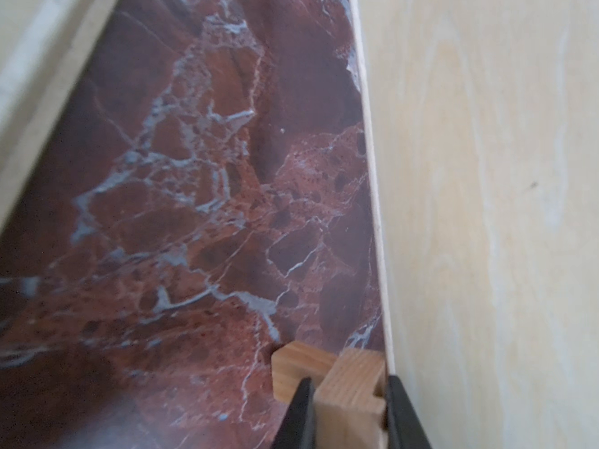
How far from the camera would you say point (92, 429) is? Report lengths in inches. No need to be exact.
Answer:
4 in.
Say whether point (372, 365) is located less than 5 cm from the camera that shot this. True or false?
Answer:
False.
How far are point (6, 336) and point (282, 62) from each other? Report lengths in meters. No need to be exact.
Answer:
0.11 m.
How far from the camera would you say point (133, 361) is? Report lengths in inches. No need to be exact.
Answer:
4 in.
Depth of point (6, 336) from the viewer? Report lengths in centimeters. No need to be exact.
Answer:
9 cm.
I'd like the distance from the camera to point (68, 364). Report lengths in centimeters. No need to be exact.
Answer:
9 cm.
